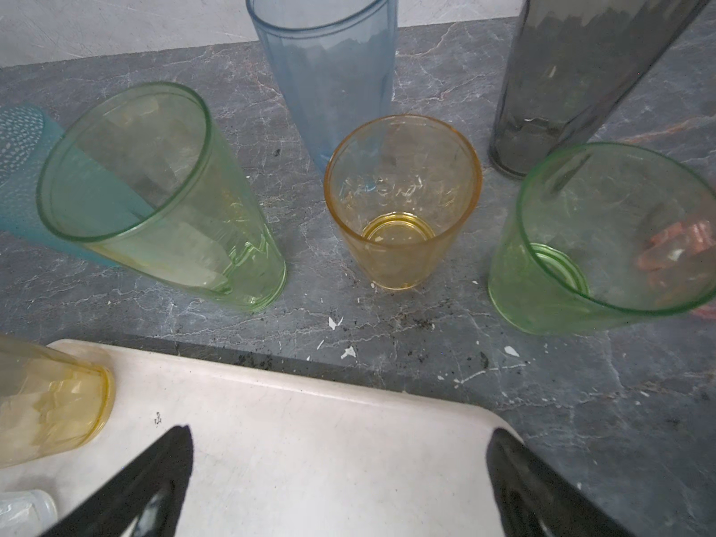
Relative to the camera, the point at (465,128) sits at a depth of 29 cm.
The estimated distance from the point at (643,220) to the point at (131,77) is 54 cm.
Of the point at (534,387) and the point at (140,229), the camera is farther from the point at (534,387).
The point at (461,92) sits 30 cm from the camera.
In this photo, of the point at (643,220) and the point at (131,77), the one closer to the camera is the point at (643,220).
Measured from the camera, the point at (557,315) is 15 cm away.
